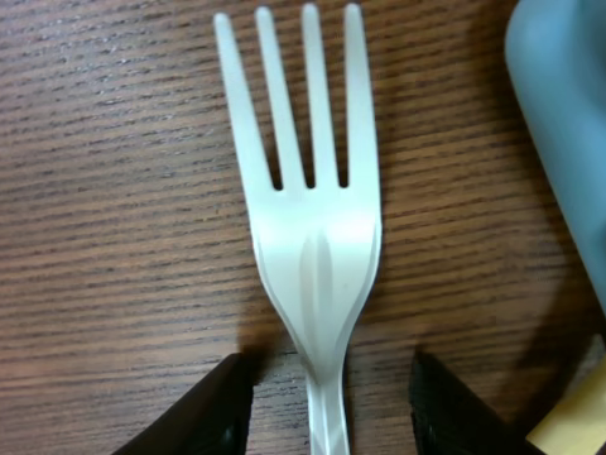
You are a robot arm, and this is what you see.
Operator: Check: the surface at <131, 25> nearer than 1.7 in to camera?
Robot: No
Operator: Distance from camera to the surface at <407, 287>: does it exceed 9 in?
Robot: No
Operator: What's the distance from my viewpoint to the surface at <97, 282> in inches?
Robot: 4.0 in
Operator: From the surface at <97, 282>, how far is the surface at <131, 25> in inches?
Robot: 2.3 in
